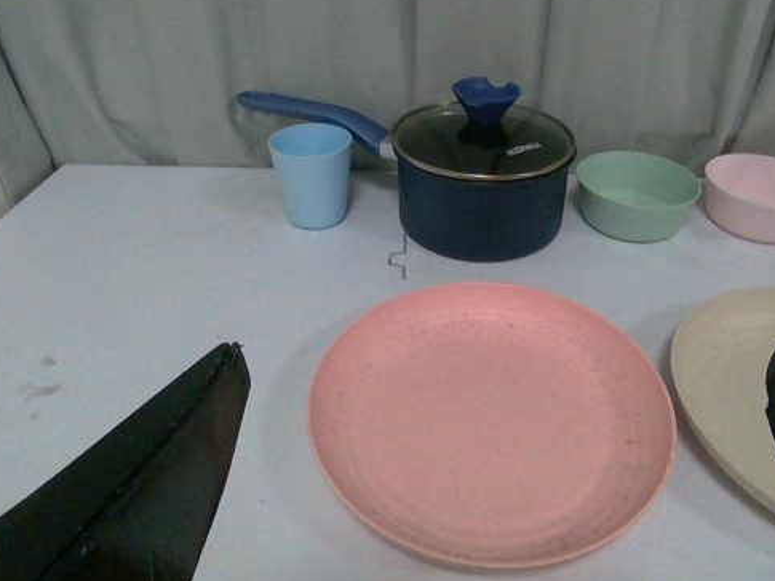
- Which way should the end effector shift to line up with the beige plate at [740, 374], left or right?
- Right
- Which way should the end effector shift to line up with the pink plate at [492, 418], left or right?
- Right
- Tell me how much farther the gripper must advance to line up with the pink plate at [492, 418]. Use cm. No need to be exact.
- 22cm
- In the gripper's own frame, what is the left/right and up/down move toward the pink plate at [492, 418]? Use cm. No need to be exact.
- 3cm right, 26cm down
